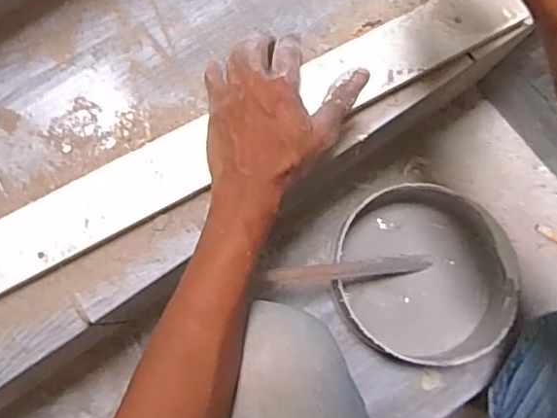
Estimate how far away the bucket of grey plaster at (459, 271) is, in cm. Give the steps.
Edges: (332, 284), (520, 284)
Actual span ~ 20.0 cm
Span in the image = 520 - 332 = 188 px
Focal length ~ 570 px
Distance = focal length * actual span / span in the image = 570 * 20.0 / 188 = 60.6 cm
